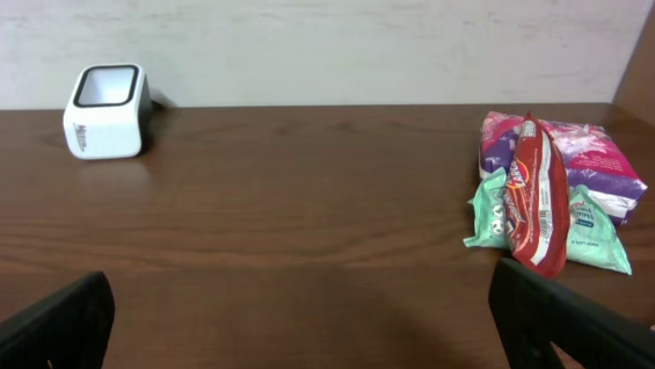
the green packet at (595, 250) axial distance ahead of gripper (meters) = 0.18
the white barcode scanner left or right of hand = left
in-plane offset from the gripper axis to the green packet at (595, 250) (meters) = right 0.25, down 0.12
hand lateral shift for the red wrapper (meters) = right 0.20
